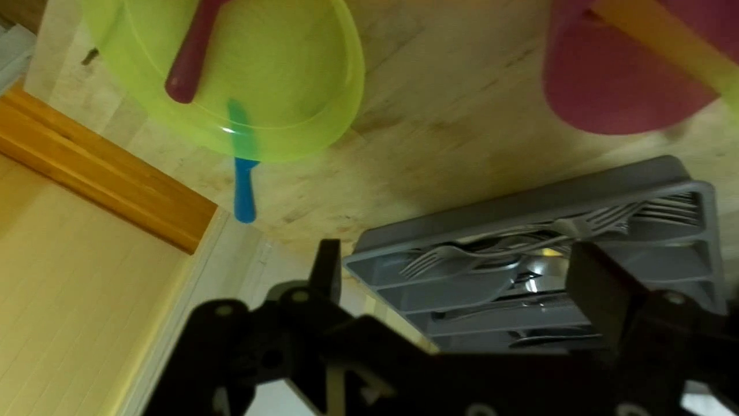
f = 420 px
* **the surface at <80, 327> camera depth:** 2251 millimetres
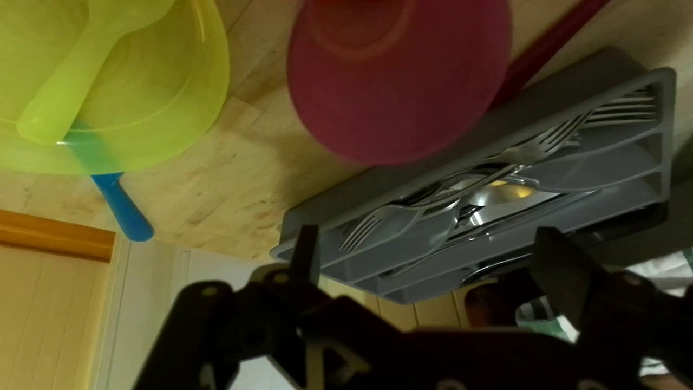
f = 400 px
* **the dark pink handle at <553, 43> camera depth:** 239 millimetres
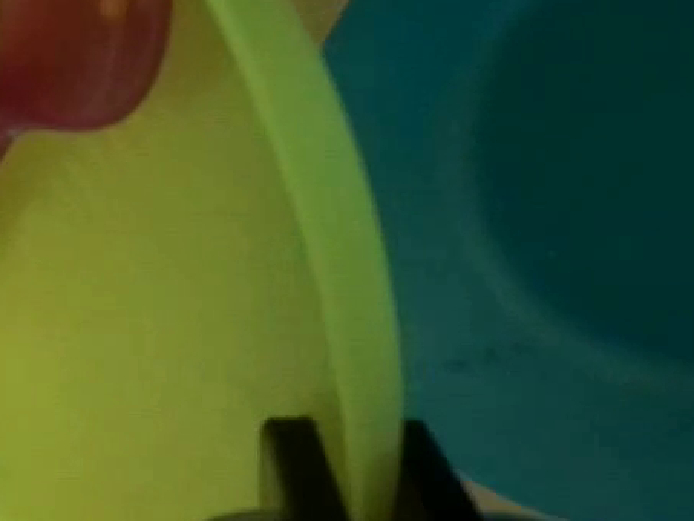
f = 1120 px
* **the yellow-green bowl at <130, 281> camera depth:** 216 millimetres
